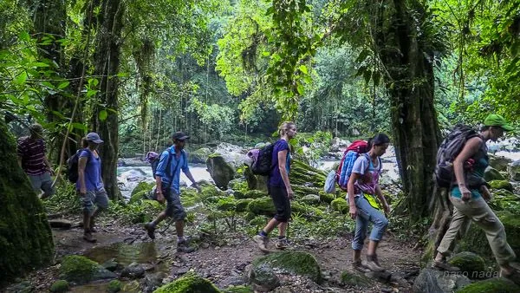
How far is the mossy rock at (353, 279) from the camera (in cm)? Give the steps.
Opposite edges: (340, 278), (370, 282)
True size ≈ 35.2 cm
Size in pixels = sqrt((370 - 340)^2 + (282 - 278)^2) = 30 px
Focal length ≈ 410 px
Depth = focal length * true size / size in pixels = 410 * 35.2 / 30 = 481.1 cm
